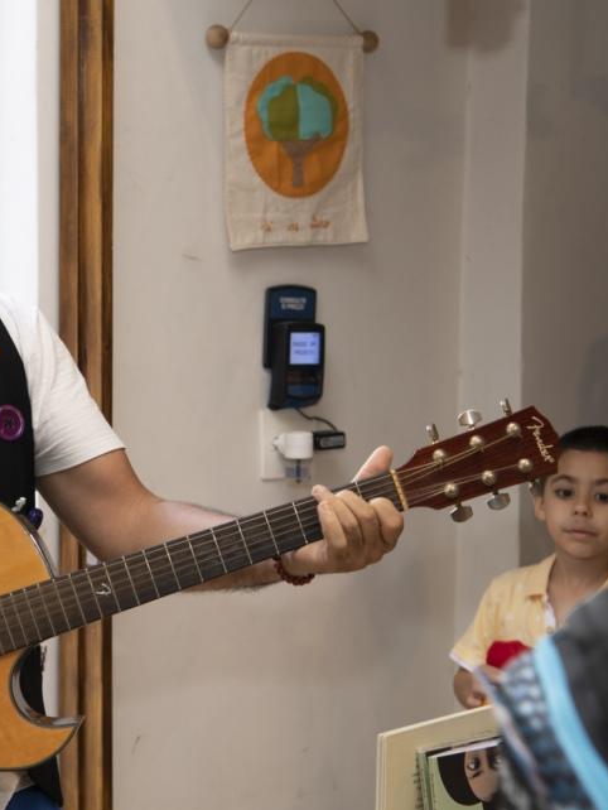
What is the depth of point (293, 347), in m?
2.959
